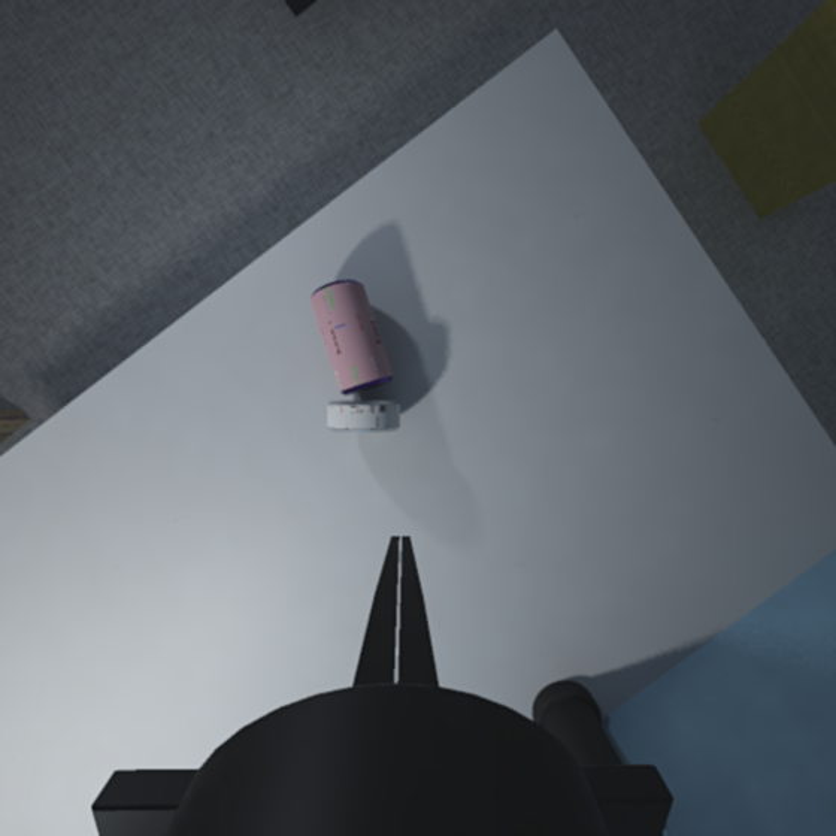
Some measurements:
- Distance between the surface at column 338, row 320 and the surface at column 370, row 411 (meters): 0.108 m
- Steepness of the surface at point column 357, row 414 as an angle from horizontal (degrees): 3°
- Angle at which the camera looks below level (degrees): 87°
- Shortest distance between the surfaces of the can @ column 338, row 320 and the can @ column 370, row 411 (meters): 0.006 m
